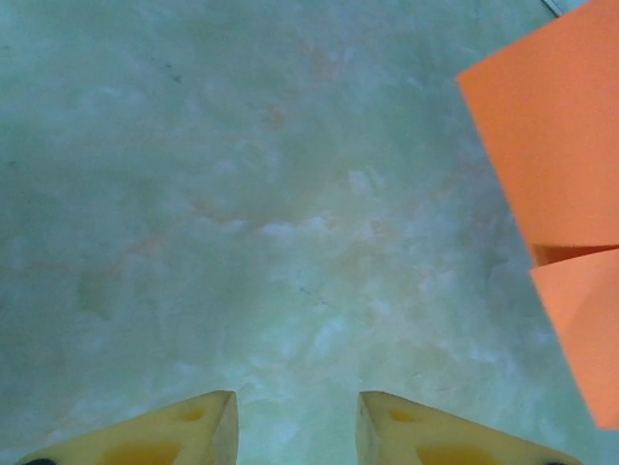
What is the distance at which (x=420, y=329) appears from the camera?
0.252m

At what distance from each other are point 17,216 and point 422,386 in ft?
0.654

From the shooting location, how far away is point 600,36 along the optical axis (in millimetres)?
187

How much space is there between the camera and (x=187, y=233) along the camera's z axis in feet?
0.650

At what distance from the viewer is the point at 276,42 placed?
24.9cm

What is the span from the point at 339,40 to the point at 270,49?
49mm

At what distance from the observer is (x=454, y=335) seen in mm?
263

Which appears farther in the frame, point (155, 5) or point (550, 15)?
point (550, 15)

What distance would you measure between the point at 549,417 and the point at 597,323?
96mm

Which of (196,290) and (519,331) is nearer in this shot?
(196,290)

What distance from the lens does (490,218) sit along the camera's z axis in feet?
0.999

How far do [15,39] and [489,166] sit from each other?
273 millimetres

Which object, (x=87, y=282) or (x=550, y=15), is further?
(x=550, y=15)

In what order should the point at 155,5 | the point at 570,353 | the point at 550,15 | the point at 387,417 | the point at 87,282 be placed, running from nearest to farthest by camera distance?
the point at 387,417 → the point at 87,282 → the point at 155,5 → the point at 570,353 → the point at 550,15

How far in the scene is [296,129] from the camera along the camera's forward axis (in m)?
0.241

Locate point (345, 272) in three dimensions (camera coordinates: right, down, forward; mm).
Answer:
(17, 20, 235)

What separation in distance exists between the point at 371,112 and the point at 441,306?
0.380 ft

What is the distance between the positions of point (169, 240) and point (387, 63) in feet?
0.583

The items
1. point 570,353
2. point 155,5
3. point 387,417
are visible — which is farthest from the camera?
point 570,353

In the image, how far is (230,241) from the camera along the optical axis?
207 millimetres

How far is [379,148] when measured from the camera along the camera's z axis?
0.269 meters

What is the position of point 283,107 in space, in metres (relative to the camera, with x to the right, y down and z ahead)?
(-0.013, -0.063, 0.240)

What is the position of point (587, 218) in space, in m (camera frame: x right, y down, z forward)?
(0.123, -0.006, 0.214)
